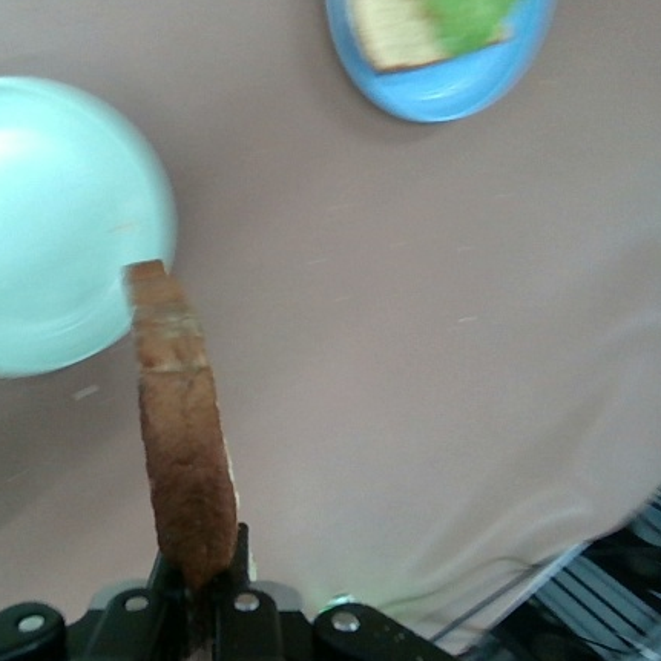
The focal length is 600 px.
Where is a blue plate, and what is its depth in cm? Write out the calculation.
Location: (0, 200)
Opposite edges: (5, 78), (5, 374)
Size in the image = 374 - 78 = 296 px
Actual size ≈ 20.4 cm
Depth = focal length * actual size / size in the image = 600 * 20.4 / 296 = 41.4 cm
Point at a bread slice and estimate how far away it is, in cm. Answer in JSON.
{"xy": [192, 488], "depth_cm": 12.1}
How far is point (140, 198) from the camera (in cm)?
44.2
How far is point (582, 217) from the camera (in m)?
0.60
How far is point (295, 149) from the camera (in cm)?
47.8
